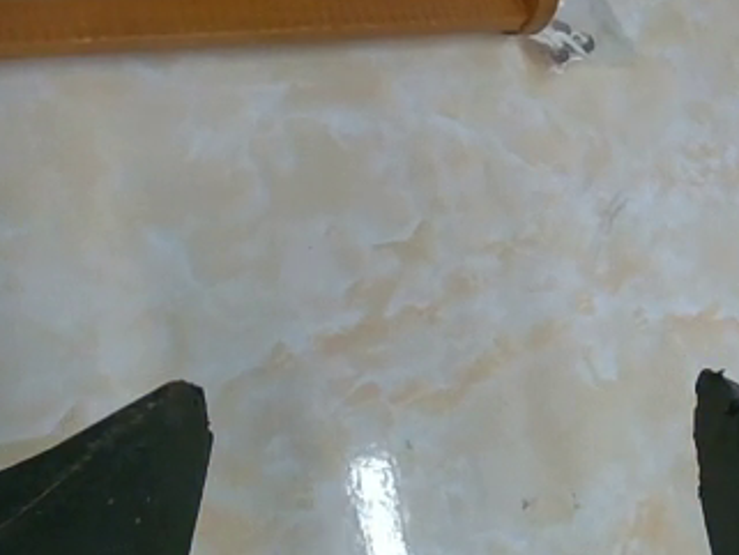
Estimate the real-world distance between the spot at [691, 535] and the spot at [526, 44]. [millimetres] 228 millimetres
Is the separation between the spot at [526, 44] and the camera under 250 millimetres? No
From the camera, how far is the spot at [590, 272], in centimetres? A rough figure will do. 39 centimetres
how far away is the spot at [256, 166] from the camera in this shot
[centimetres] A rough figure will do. 34 centimetres
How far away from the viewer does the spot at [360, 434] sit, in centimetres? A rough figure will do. 33 centimetres
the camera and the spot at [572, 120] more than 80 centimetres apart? No
